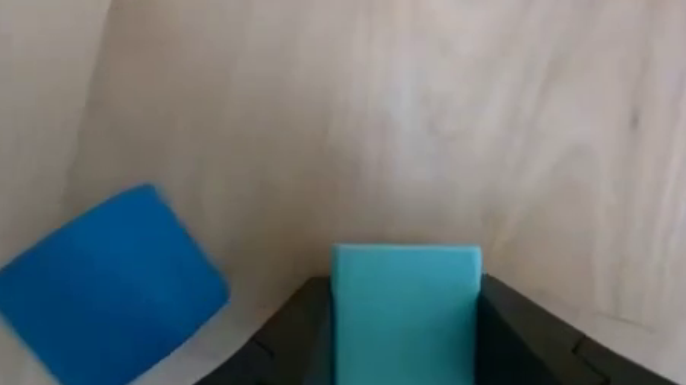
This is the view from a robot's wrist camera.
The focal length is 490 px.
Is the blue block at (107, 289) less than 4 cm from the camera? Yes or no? no
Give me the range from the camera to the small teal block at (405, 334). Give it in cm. 9
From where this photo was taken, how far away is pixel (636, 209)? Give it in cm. 11
